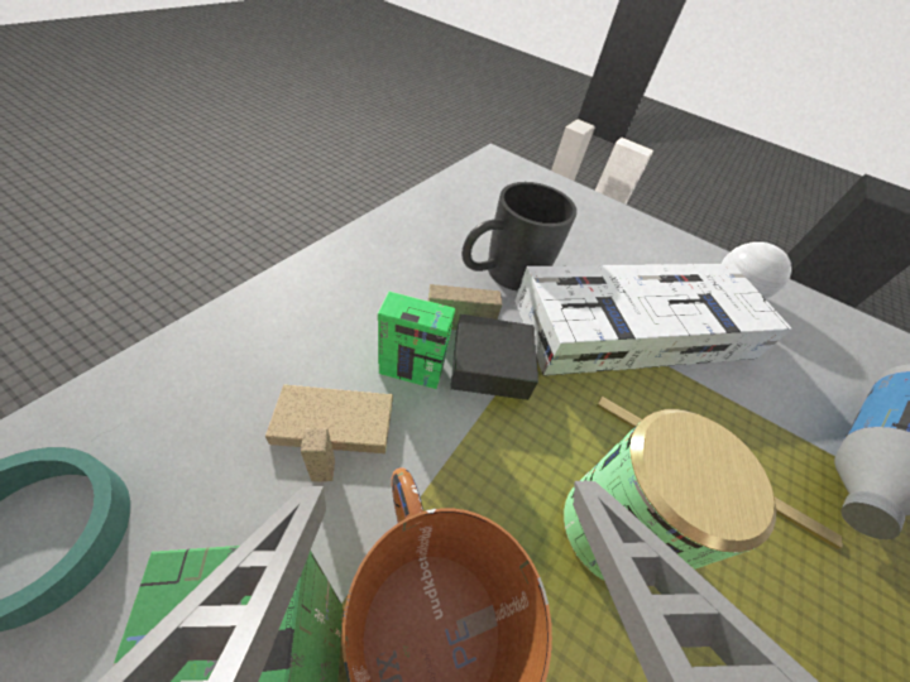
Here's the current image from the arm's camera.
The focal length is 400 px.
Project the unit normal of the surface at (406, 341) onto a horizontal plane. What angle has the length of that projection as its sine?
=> 90°
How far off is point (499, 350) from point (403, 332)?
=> 4 inches
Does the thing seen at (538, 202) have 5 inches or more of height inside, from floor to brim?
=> No
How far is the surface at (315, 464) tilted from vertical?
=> 0°
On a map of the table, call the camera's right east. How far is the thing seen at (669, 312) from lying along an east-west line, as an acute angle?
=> 10°
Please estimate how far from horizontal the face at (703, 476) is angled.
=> 0°
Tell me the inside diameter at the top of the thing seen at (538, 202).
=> 3 inches
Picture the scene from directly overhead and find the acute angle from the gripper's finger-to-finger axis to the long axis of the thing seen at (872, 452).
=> 38°
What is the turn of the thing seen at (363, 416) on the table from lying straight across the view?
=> 1°
